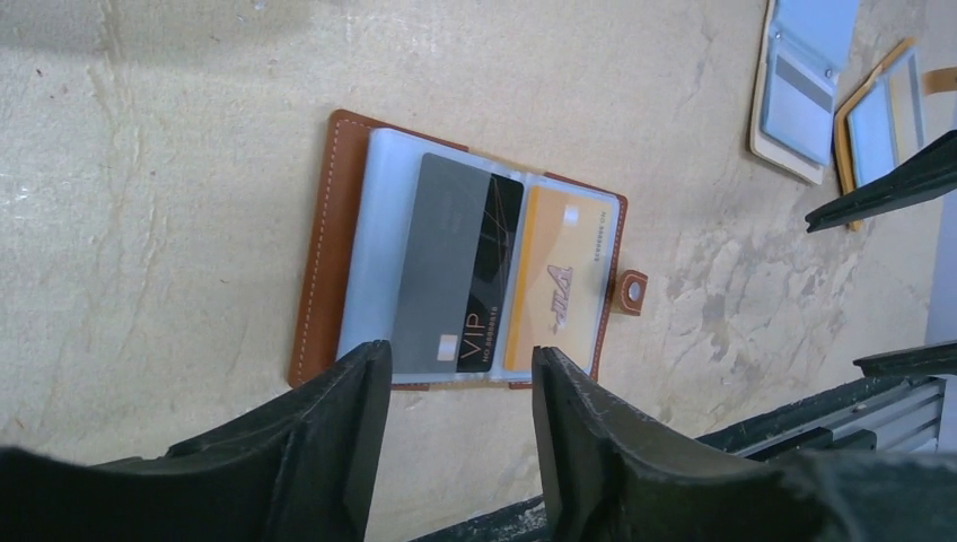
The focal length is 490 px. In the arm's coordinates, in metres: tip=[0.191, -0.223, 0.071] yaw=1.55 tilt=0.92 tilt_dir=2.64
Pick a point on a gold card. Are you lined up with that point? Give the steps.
Gold card: pixel (569, 219)
Going straight down, the gripper lands at: (402, 331)
Error right in the picture ≈ 0.085 m
Error up in the picture ≈ 0.047 m
Picture right, in the arm's axes = (cos(yaw), sin(yaw)) = (cos(1.55), sin(1.55)) = (0.021, 1.000)
Picture up, in the arm's axes = (-sin(yaw), cos(yaw)) = (-1.000, 0.021)
Move = error right × picture right + error up × picture up = 0.085 × (0.021, 1.000) + 0.047 × (-1.000, 0.021) = (-0.045, 0.086) m
Target = tip + move = (0.191, -0.223) + (-0.045, 0.086) = (0.146, -0.137) m
Distance to move = √((-0.045)² + 0.086²) = 0.097 m
Lined up (within 0.02 m)? 0.097 ≥ 0.02, so no
